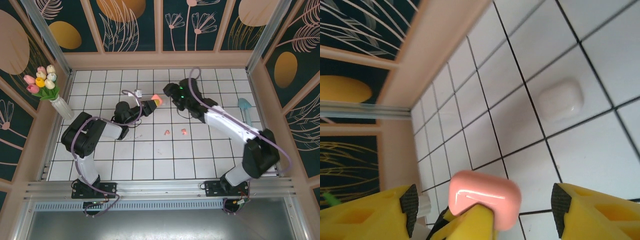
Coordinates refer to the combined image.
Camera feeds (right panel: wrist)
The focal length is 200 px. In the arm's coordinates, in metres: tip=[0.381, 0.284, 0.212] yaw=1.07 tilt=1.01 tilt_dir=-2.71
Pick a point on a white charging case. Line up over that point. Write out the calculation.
White charging case: at (561, 100)
Going straight down, the gripper lands at: (629, 157)
Offset right in the image: about -0.065 m
Offset up in the image: about 0.071 m
Image right, in the arm's axes = (cos(yaw), sin(yaw)) = (cos(1.07), sin(1.07)) = (0.480, 0.877)
Image up, in the arm's axes = (-sin(yaw), cos(yaw)) = (-0.877, 0.480)
Move = offset right * image right + offset up * image up = -0.065 * (0.480, 0.877) + 0.071 * (-0.877, 0.480) = (-0.093, -0.023) m
Goal = tip + move = (0.381, 0.284) + (-0.093, -0.023) = (0.288, 0.261) m
Length of the move = sqrt((-0.093)^2 + (-0.023)^2) = 0.096 m
Lined up to begin with (within 0.02 m)? 0.096 >= 0.02, so no
